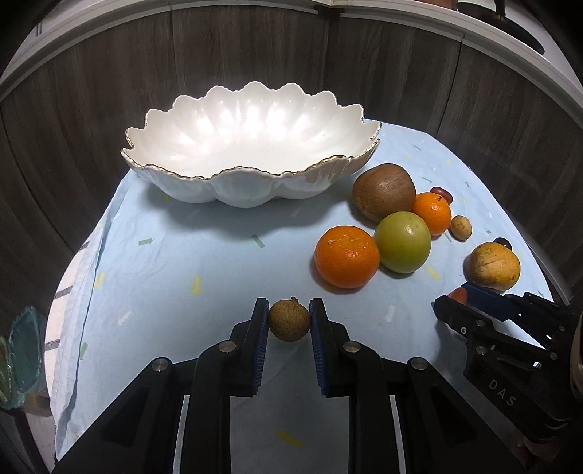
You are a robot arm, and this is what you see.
Q1. In the picture, is the kiwi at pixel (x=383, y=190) further left or further right than the light blue cloth at pixel (x=173, y=295)?
A1. right

Q2. From the white scalloped bowl at pixel (x=251, y=145), is the small yellow-brown round fruit at pixel (x=288, y=316) down or up in the frame?
A2. down

Q3. If the robot picked up the kiwi and carried it to the white scalloped bowl at pixel (x=251, y=145), would that object end up farther from the camera or closer to it than where it started?
A3. farther

Q4. Okay, so there's the small yellow-brown round fruit at pixel (x=288, y=316). Is the kiwi closer to the camera than that, or farther?
A4. farther

Q5. Hey, quick question: would the small yellow-brown round fruit at pixel (x=288, y=316) be too wide for the gripper if the fingers open to 5.2 cm?
A5. no

Q6. Which horizontal direction does the white scalloped bowl at pixel (x=251, y=145) take toward the kiwi in this image, right or left?
A6. right

Q7. Keeping the kiwi where it is, which way must the small yellow-brown round fruit at pixel (x=288, y=316) be moved to reach it, right or left?
A7. right

